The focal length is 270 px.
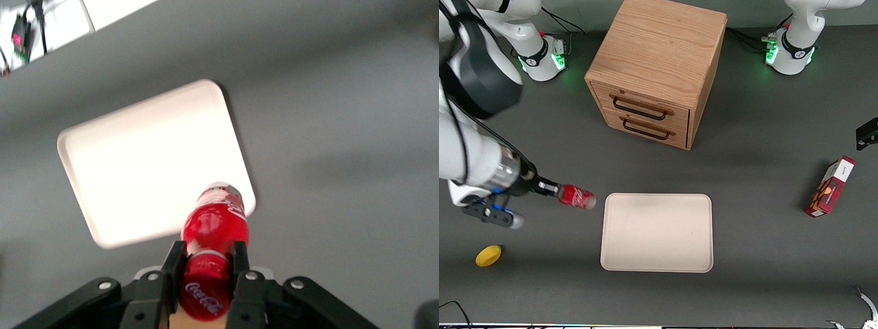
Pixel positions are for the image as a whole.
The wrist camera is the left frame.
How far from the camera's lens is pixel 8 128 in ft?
1.863

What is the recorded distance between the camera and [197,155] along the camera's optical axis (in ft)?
1.650

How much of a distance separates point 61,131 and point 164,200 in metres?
0.261

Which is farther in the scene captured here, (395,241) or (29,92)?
(29,92)

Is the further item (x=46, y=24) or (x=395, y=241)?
(x=46, y=24)

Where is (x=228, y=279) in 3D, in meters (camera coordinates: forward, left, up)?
(0.121, -0.003, -0.053)

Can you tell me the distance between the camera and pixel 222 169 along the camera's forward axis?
49.9 cm

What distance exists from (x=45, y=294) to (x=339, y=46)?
828 mm

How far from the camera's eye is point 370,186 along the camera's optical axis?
45.9cm

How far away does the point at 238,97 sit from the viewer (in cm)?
47.1

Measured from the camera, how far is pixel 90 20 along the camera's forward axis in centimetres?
50.0

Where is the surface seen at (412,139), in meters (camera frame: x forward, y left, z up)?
(0.434, -0.316, 0.043)

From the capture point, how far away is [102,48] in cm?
50.0

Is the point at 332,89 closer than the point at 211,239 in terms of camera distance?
No

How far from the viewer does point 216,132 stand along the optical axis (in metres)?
0.488

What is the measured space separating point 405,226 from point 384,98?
0.746 feet

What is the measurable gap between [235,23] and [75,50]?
31.4 cm
